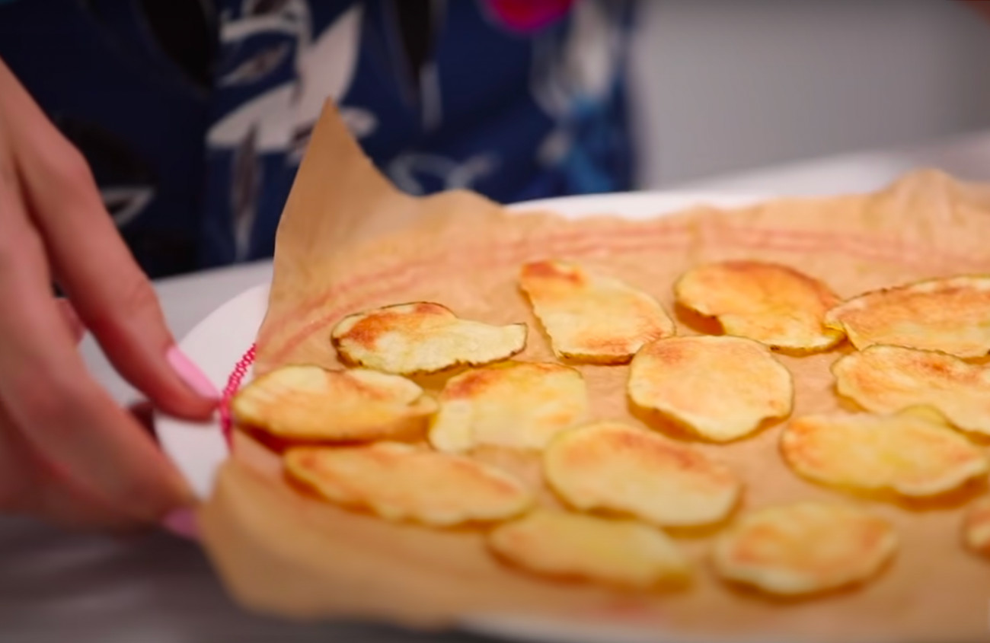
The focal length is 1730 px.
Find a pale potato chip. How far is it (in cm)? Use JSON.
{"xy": [410, 484], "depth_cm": 38.1}
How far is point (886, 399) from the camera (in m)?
0.433
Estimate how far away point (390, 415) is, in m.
0.412
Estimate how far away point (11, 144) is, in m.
0.412
